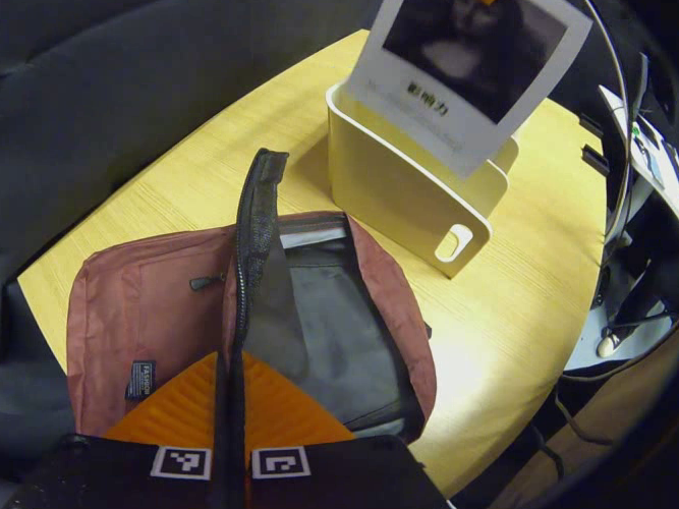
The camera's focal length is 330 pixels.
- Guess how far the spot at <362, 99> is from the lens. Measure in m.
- 0.337 m
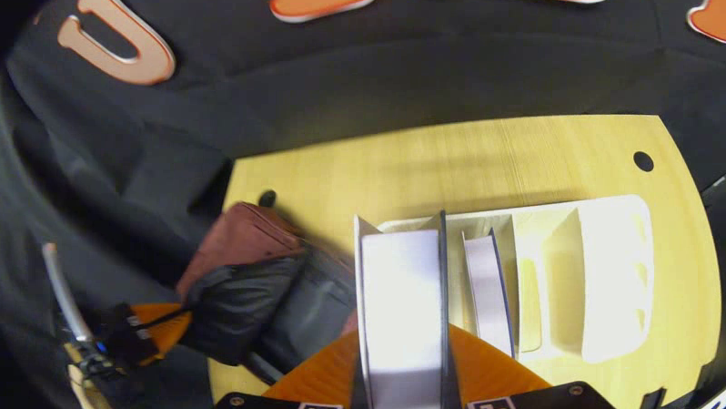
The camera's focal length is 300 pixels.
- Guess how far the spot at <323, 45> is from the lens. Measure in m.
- 0.306 m
